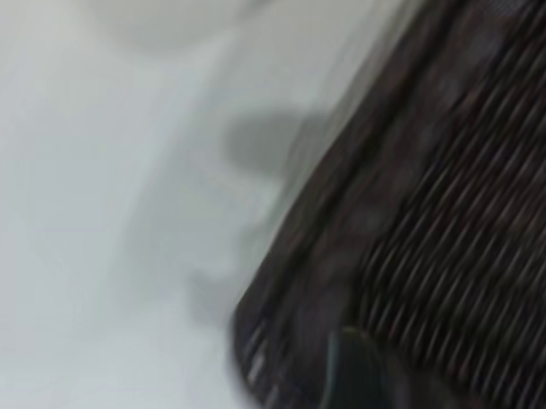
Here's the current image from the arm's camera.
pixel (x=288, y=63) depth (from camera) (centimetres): 32.7
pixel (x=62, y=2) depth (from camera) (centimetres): 33.6
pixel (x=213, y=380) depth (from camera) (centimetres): 33.8
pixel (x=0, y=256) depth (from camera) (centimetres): 34.4
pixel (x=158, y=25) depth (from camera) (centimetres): 33.2
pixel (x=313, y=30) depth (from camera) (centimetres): 32.6
